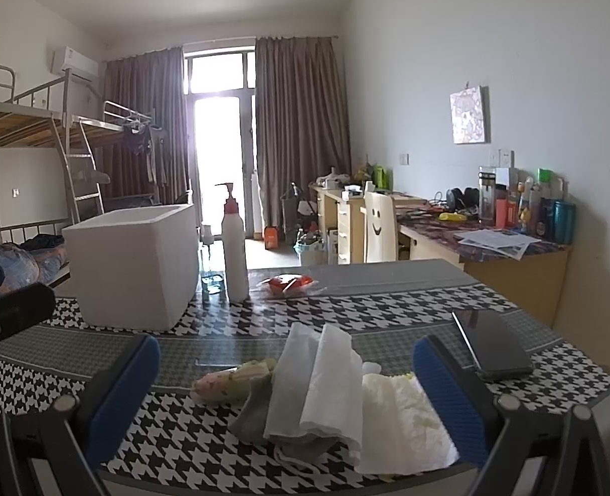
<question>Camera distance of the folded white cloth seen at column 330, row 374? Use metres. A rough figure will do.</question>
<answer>0.22 metres</answer>
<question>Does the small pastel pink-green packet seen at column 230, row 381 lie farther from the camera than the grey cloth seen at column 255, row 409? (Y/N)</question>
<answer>Y</answer>
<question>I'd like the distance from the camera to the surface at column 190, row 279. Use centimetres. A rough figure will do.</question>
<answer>50 centimetres</answer>
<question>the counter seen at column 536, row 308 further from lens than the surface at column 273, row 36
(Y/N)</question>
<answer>N</answer>
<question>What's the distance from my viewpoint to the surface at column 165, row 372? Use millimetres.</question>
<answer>310 millimetres</answer>
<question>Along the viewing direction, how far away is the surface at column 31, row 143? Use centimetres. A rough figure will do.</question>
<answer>192 centimetres</answer>
